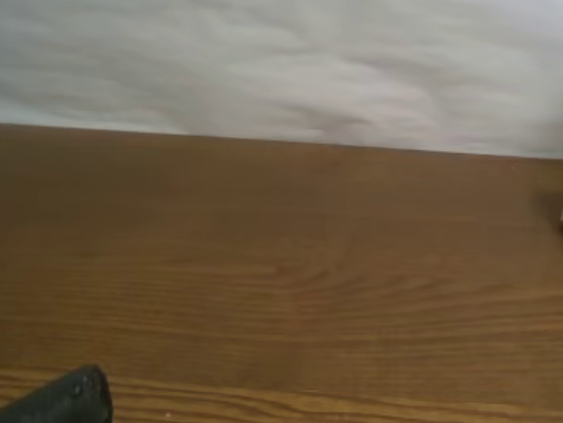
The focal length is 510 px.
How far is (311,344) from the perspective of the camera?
0.346 metres

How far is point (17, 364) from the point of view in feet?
1.139

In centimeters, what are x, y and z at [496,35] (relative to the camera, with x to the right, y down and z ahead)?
(23.9, -19.6, 53.3)

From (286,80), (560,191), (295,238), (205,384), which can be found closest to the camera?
(205,384)

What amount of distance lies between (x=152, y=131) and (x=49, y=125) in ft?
0.464

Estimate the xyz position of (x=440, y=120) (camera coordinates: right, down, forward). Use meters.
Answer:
(0.194, -0.110, 0.594)

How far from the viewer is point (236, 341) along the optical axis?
1.157 ft

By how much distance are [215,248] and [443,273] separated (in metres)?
0.195

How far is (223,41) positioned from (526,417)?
0.502 metres

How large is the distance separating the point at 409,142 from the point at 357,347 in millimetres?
346

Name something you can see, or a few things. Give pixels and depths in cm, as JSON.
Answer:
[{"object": "pale wall", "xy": [332, 24], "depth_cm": 56.8}]

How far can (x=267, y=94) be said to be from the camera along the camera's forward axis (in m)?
0.626

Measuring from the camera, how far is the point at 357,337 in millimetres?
348

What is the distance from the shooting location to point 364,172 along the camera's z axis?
0.569 meters

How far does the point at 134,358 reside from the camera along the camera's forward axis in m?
0.344

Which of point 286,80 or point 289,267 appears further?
point 286,80

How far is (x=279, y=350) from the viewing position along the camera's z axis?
34.3 centimetres

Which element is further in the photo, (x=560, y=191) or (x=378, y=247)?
(x=560, y=191)
